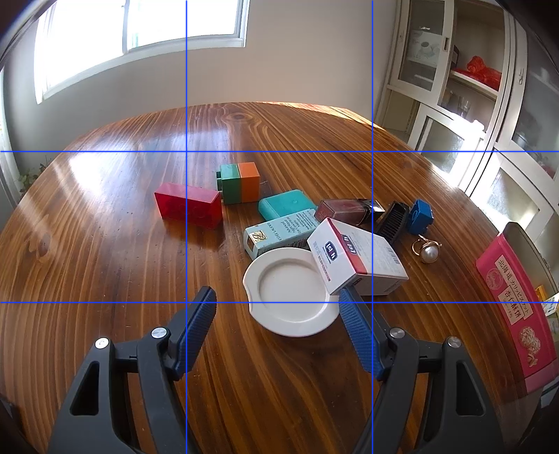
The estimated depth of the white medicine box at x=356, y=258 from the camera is 12 cm.
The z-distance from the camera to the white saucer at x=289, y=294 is 13 cm.
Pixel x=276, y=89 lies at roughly 102 cm from the camera.
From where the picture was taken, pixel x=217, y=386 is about 10 cm away.
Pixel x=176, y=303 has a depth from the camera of 14 cm.
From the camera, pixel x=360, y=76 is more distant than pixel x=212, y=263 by 87 cm.
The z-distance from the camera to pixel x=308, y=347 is 13 cm.
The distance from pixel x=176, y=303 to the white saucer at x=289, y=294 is 8 cm.
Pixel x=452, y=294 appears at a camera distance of 16 cm.
